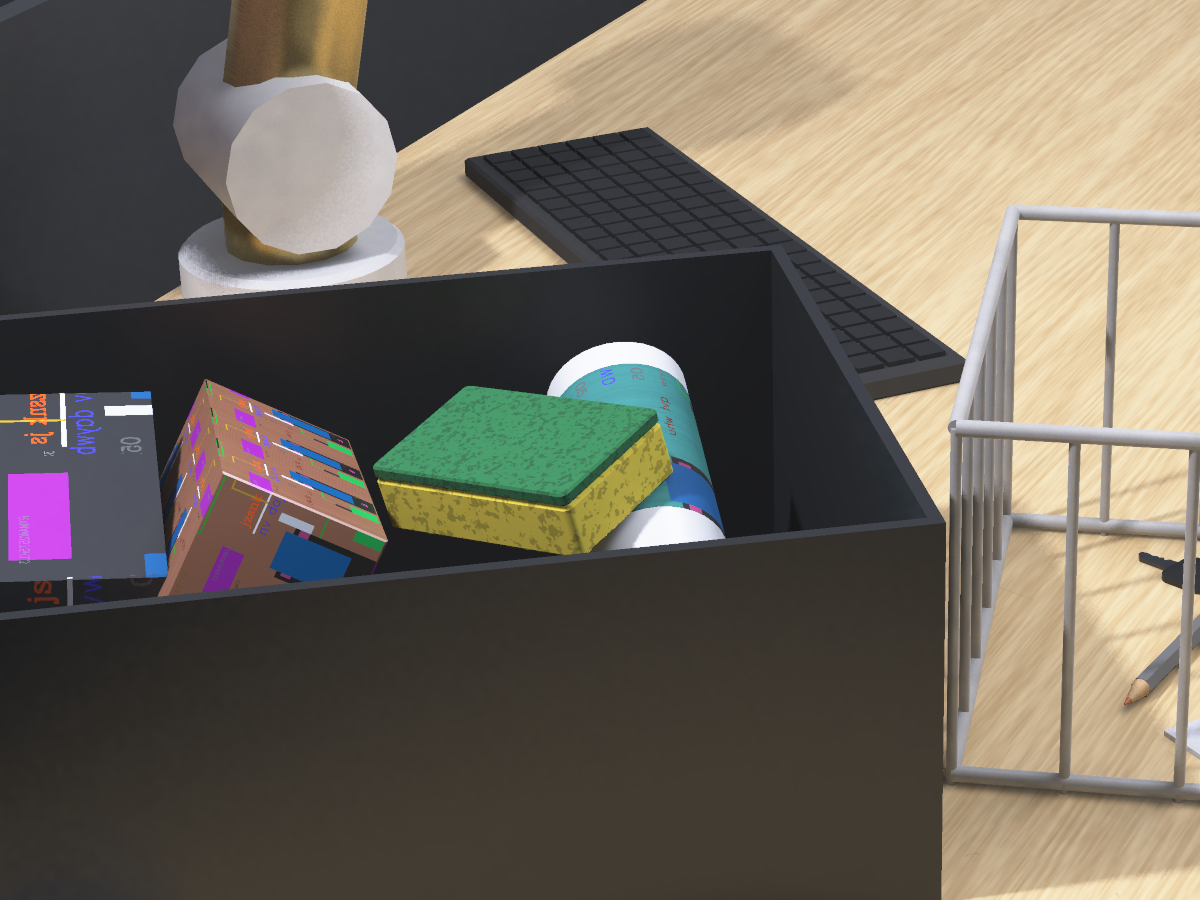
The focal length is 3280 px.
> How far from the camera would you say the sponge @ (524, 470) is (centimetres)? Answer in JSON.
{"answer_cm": 136}
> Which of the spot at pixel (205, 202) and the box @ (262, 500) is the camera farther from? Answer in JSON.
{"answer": "spot at pixel (205, 202)"}
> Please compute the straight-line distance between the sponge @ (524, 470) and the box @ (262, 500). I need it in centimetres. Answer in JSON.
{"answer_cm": 14}
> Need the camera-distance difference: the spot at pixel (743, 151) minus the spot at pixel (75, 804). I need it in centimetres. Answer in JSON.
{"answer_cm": 90}
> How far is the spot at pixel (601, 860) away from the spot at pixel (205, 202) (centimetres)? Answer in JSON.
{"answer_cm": 112}
